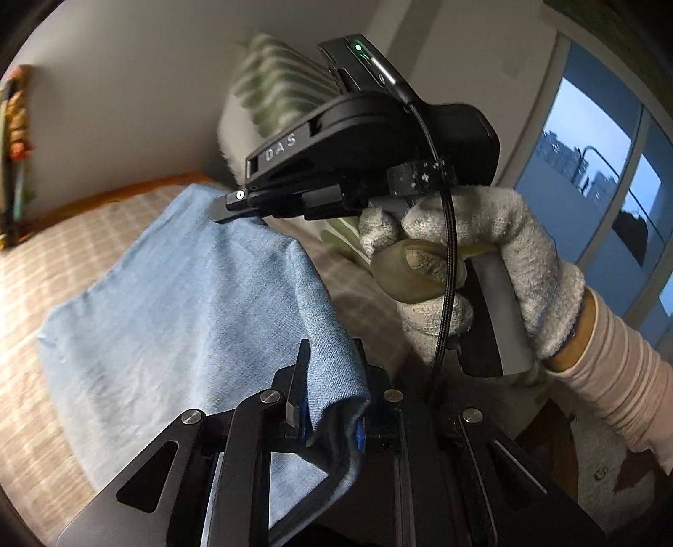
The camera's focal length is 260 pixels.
Q: Depth ordering question: the point at [355, 301] in front of the point at [331, 248] relative to the camera?
A: Yes.
Q: The point at [386, 161] and the point at [331, 248]: distance?
A: 39.6 centimeters.
Q: I wonder if the point at [386, 161] is further away from the camera than the point at [509, 171].
A: No.
Q: the camera and the point at [437, 281] less than 7 centimeters apart?
A: No.
Q: depth from camera for the point at [398, 200]
A: 13.6 centimeters.
Q: Estimate how far from the lens the point at [493, 370] is.
A: 11.7 centimeters.
Q: distance the point at [355, 301] and the point at [437, 281]
A: 28.2 centimeters.
